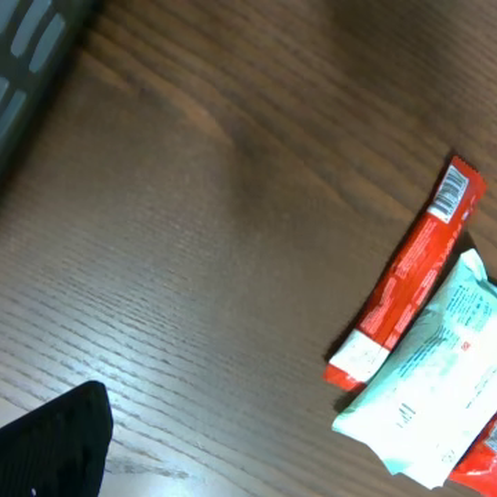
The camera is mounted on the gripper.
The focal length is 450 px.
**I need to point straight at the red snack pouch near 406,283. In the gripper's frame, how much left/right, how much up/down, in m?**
0.060 m right, 0.064 m down

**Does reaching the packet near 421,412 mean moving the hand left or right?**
Right

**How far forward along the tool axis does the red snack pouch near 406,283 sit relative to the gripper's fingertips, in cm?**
~16.1 cm

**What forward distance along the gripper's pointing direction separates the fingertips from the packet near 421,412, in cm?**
~12.1 cm

